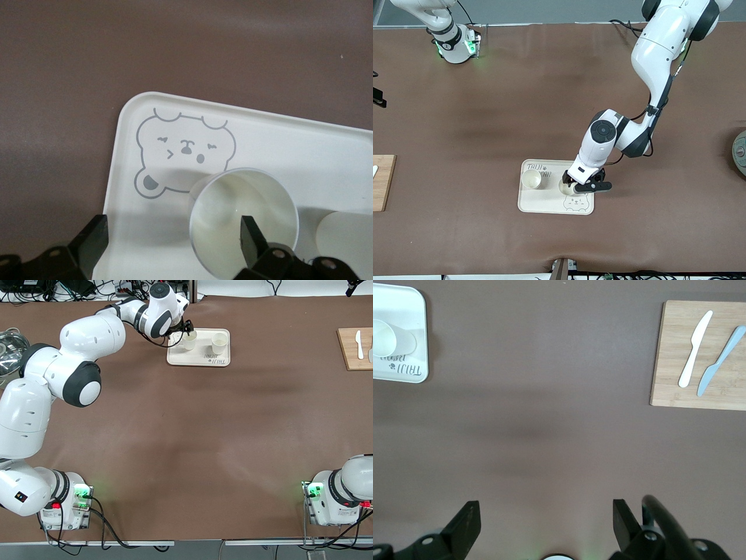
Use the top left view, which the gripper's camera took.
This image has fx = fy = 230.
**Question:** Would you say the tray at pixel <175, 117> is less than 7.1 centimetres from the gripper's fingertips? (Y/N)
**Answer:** N

